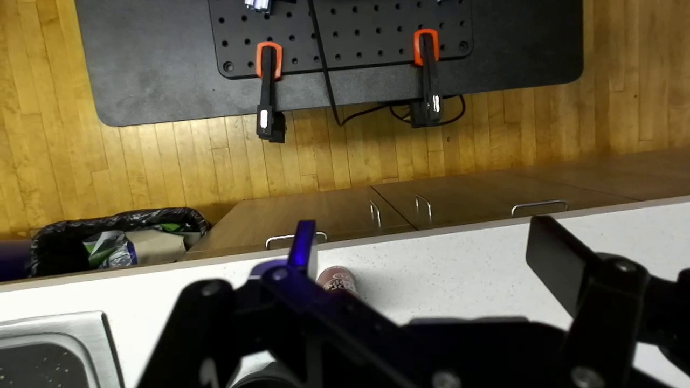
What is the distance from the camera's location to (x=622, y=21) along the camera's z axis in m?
1.439

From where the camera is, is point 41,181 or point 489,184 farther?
point 41,181

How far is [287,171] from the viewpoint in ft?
4.466

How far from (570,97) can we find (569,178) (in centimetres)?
58.1

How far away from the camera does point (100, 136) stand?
128.7cm

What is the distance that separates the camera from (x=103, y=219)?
2.863ft

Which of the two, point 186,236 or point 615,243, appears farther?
point 186,236

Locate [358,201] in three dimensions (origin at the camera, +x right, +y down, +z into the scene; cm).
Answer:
(2.8, 2.0, 104.7)

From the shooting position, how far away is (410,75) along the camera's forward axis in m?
0.481

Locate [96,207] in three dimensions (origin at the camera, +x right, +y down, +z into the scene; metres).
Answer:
(-0.835, 0.043, 1.319)

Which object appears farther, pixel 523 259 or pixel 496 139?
pixel 496 139

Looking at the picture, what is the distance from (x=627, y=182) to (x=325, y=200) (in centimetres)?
72.5

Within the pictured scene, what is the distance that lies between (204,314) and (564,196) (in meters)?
0.857

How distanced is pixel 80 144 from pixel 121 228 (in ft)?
1.922

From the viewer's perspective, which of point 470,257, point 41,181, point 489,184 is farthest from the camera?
point 41,181

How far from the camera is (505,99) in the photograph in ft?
4.639

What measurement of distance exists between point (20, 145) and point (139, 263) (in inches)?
29.22

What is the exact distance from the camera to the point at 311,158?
53.73 inches

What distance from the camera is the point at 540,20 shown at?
0.486m

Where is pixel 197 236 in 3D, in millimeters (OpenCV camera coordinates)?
(-335, 94, 884)

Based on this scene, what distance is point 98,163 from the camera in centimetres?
130.0

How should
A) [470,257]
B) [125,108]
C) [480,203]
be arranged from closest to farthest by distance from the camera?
[125,108] < [470,257] < [480,203]

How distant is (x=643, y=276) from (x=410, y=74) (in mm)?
405
